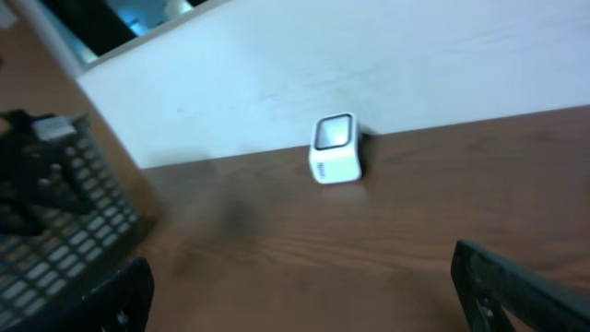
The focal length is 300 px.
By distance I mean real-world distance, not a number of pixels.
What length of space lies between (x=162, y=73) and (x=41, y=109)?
1.346 feet

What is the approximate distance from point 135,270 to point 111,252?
1.960 ft

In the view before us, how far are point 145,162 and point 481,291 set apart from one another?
42.16 inches

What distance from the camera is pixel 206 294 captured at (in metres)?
0.434

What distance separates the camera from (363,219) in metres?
0.443

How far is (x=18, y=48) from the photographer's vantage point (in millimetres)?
805

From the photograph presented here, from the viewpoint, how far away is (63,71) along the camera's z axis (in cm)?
88.2

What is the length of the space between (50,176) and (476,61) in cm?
60.2

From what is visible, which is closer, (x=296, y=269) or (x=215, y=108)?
(x=296, y=269)

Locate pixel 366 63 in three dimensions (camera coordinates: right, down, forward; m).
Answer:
(0.136, -0.186, 0.547)

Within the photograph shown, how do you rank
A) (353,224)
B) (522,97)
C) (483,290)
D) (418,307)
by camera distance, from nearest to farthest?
1. (483,290)
2. (418,307)
3. (353,224)
4. (522,97)

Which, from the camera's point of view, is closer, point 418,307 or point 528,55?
point 418,307

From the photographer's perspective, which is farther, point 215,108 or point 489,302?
point 215,108

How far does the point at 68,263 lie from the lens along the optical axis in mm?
520

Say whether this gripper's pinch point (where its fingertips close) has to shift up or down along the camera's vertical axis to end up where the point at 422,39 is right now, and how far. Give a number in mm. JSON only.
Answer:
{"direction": "up", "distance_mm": 243}

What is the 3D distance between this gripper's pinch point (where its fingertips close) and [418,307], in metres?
0.277

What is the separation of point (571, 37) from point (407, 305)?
446 mm

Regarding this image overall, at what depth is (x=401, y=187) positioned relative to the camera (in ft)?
1.544

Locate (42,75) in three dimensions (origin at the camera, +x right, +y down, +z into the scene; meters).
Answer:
(-0.713, -0.256, 0.846)

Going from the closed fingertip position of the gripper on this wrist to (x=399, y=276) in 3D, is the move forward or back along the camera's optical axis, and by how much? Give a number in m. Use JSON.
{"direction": "forward", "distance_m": 0.253}

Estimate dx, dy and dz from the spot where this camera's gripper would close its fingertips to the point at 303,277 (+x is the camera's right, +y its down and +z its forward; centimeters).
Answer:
(1.5, 11.4, 30.1)

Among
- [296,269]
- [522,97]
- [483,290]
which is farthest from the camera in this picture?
[522,97]

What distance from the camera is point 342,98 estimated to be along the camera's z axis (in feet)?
1.984

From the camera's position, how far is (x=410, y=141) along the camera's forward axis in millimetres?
567

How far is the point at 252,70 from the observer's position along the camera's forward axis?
2.113ft

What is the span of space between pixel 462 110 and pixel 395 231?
0.933ft

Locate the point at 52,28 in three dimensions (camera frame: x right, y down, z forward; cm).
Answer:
(-68.1, -38.7, 84.0)
